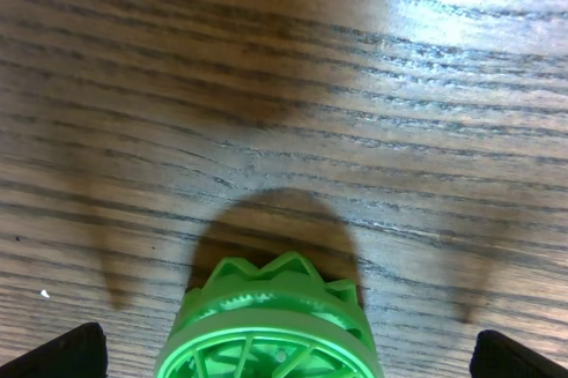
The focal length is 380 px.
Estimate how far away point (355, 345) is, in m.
0.075
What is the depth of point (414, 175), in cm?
8.0
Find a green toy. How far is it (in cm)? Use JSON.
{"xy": [268, 354], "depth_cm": 7.6}
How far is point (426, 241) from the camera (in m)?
0.088
